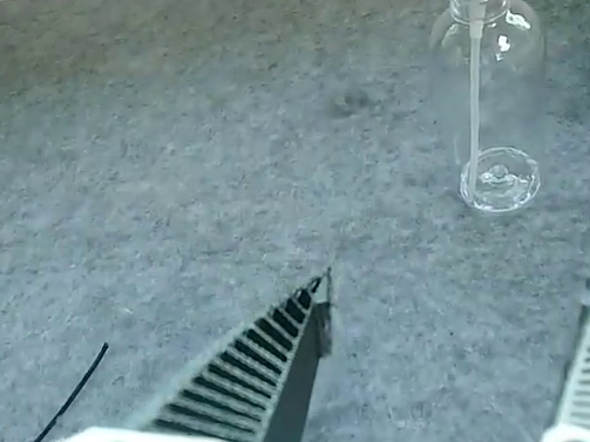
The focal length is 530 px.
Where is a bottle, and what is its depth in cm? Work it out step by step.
Pixel: (488, 46)
Edges: (431, 69), (543, 69)
Apparent size = 543 − 431 = 112 px
Physical size ≈ 3.9 cm
Depth = focal length × physical size ÷ apparent size = 530 × 3.9 ÷ 112 = 18.5 cm
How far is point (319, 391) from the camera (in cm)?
21.8
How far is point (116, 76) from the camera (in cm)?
39.3
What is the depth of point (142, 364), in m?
0.249
